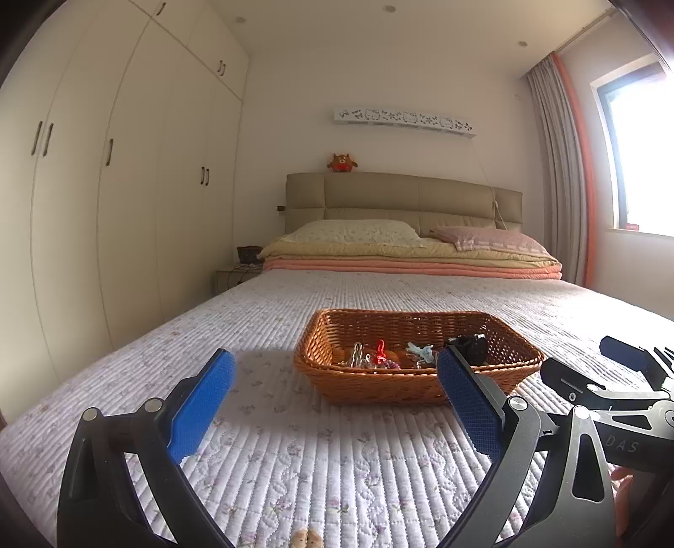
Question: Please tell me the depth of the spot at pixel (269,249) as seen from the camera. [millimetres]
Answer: 1261 mm

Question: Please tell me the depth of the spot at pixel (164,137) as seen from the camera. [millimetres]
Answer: 1026 mm

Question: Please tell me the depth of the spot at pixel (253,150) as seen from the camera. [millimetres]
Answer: 1892 mm

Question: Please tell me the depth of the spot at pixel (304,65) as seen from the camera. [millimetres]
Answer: 1727 mm

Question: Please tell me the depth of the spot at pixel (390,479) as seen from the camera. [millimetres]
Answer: 158 mm

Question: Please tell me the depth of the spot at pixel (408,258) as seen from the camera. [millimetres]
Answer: 1220 mm

